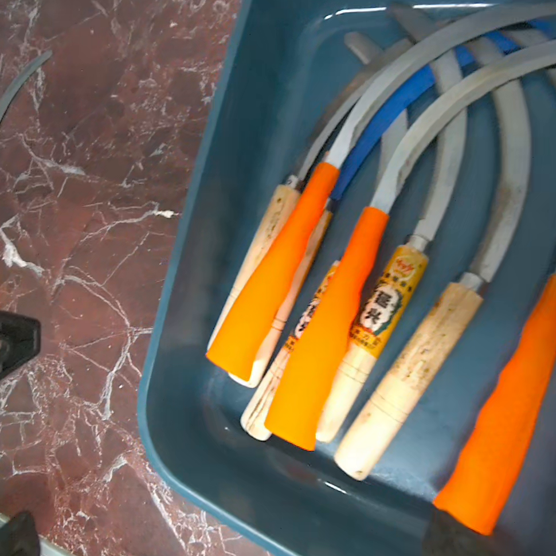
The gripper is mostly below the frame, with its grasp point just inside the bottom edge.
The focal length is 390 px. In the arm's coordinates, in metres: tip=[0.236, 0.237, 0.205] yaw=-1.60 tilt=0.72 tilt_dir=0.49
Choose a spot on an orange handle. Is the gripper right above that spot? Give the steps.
Orange handle: pixel (293, 417)
Going straight down, the gripper lands at: (333, 434)
Gap right in the picture ≈ -0.018 m
Gap up in the picture ≈ 0.011 m
Picture right, in the arm's axes = (cos(yaw), sin(yaw)) = (cos(-1.60), sin(-1.60)) = (-0.029, -1.000)
Picture up, in the arm's axes = (-sin(yaw), cos(yaw)) = (1.000, -0.029)
Move = gap right × picture right + gap up × picture up = -0.018 × (-0.029, -1.000) + 0.011 × (1.000, -0.029) = (0.012, 0.018) m
New position = tip + move = (0.236, 0.237) + (0.012, 0.018) = (0.248, 0.255) m
Distance to move = √(0.012² + 0.018²) = 0.022 m
Lined up (within 0.02 m)? 0.022 ≥ 0.02, so no
